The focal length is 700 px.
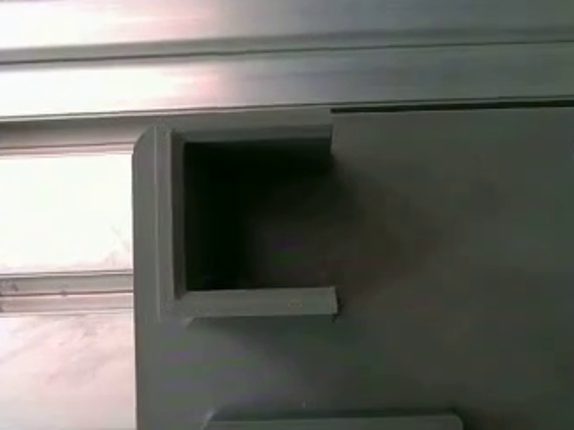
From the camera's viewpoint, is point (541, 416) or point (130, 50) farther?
point (130, 50)

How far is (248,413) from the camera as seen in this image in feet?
0.53

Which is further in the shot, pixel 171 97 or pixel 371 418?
pixel 171 97

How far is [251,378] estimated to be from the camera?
0.538ft

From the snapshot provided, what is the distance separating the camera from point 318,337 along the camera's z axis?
165 millimetres

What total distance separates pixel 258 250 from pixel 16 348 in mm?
66

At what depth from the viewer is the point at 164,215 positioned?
0.428 feet

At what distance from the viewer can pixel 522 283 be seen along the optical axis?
6.49 inches

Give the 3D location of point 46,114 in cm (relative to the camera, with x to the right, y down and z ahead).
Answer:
(-6.1, -2.5, 18.0)

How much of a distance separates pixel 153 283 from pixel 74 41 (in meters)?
0.07

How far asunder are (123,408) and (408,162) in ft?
0.30

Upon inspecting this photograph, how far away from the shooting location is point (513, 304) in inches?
6.47

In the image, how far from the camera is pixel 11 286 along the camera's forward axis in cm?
17.8

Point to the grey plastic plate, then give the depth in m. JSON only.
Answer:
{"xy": [529, 425], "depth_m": 0.161}

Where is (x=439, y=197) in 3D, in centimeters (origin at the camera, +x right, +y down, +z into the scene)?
(3.7, -0.4, 16.8)

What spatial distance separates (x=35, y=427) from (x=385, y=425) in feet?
0.29

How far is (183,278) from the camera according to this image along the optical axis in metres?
0.13
